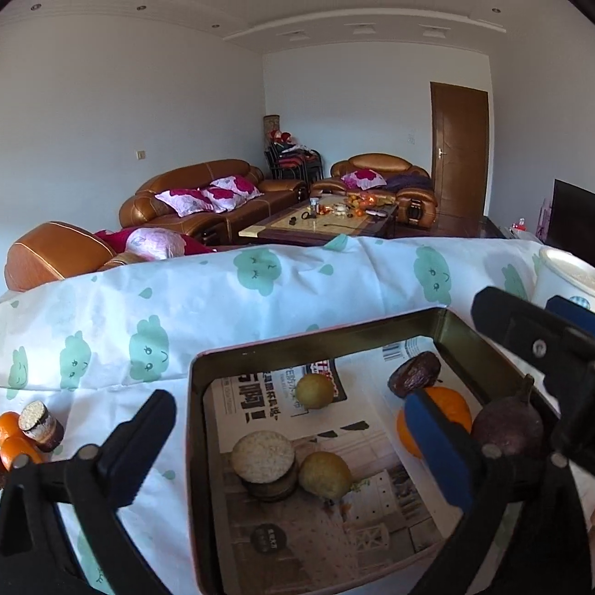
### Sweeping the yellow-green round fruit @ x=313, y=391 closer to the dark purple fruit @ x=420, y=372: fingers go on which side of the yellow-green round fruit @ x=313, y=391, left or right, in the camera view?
left

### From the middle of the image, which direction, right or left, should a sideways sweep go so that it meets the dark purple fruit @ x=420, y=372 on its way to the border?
right

